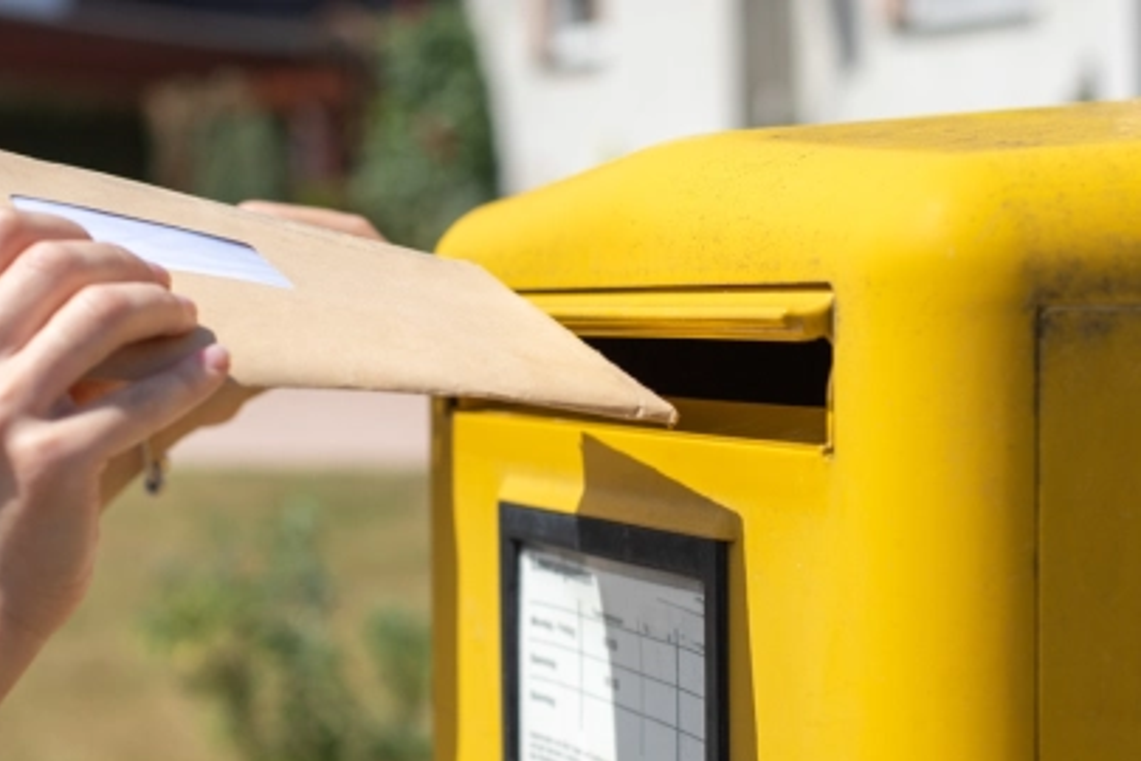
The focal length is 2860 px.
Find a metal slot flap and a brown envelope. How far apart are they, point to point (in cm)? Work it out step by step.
Metal slot flap: pixel (694, 314), depth ≈ 86.5 cm
Brown envelope: pixel (333, 297), depth ≈ 88.4 cm
Gap in the image plane ≈ 11.0 cm
Depth gap = 88.4 − 86.5 = 1.9 cm
Total distance = √(gap in the image plane² + depth gap²) = √(11.0² + 1.9²) = 11.2 cm
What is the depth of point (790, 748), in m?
0.839
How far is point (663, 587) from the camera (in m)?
0.893
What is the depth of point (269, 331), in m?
0.841
